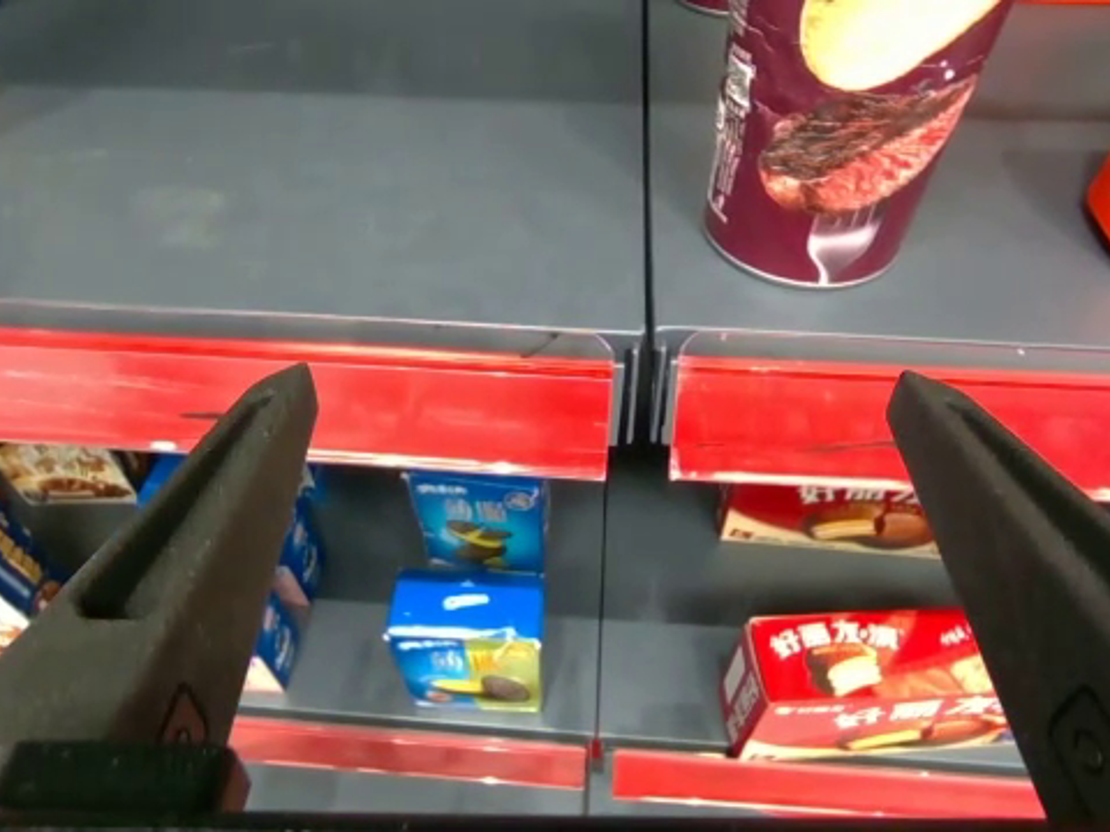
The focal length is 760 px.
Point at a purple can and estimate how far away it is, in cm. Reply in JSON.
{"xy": [852, 70], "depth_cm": 18.6}
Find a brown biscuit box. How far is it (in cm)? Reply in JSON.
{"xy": [812, 516], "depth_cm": 61.2}
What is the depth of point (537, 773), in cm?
56.1
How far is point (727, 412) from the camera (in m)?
0.23
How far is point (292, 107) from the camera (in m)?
0.32
